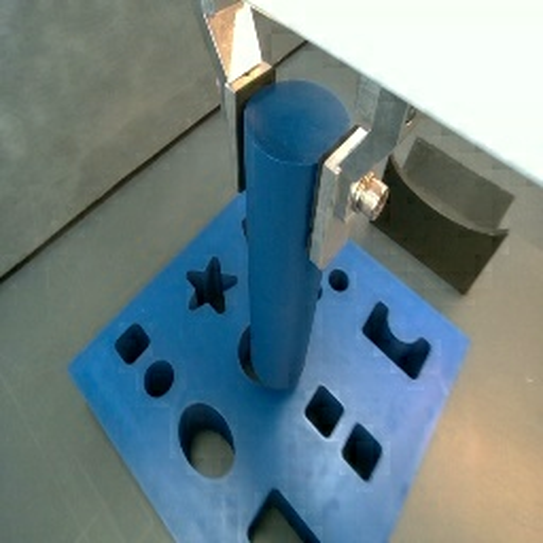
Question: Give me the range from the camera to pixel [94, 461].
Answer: 26.5 centimeters or so.

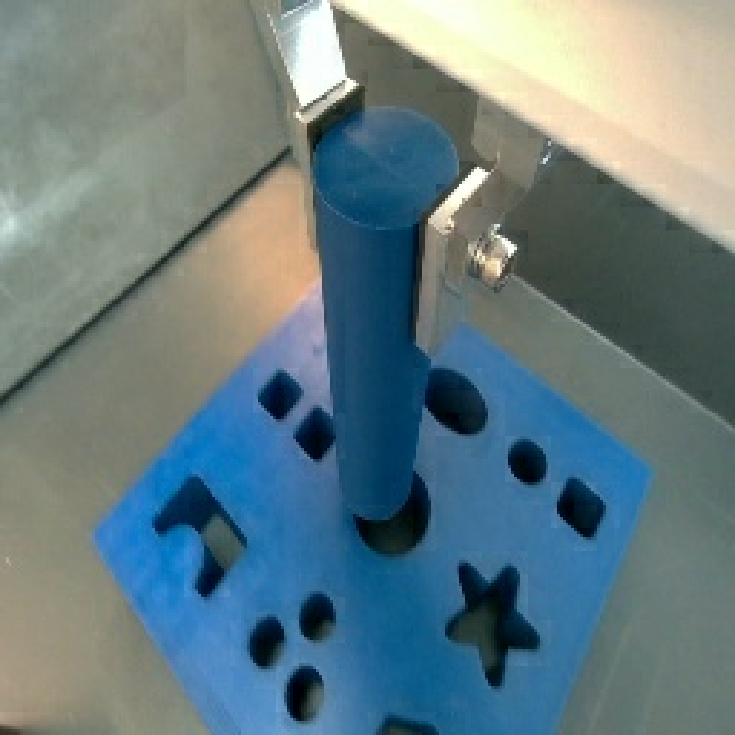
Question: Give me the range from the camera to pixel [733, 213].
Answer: 6.5 centimeters or so.

